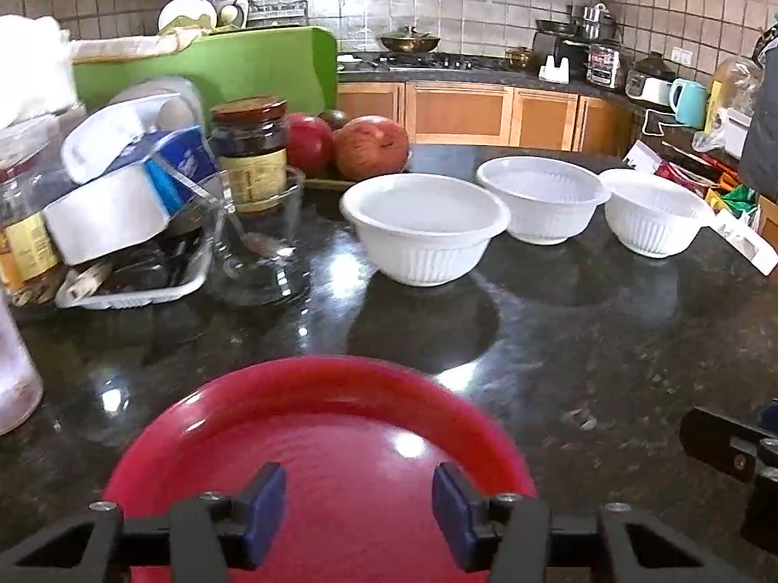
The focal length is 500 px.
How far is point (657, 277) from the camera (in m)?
0.404
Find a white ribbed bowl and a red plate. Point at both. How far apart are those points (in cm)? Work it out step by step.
White ribbed bowl: pixel (446, 218), depth ≈ 41.0 cm
Red plate: pixel (360, 433), depth ≈ 25.4 cm
Gap in the image plane ≈ 17.4 cm
Depth gap = 41.0 - 25.4 = 15.6 cm
Total distance = sqrt(gap in the image plane^2 + depth gap^2) = sqrt(17.4^2 + 15.6^2) = 23.4 cm
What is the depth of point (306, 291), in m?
0.376
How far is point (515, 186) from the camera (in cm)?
46.6
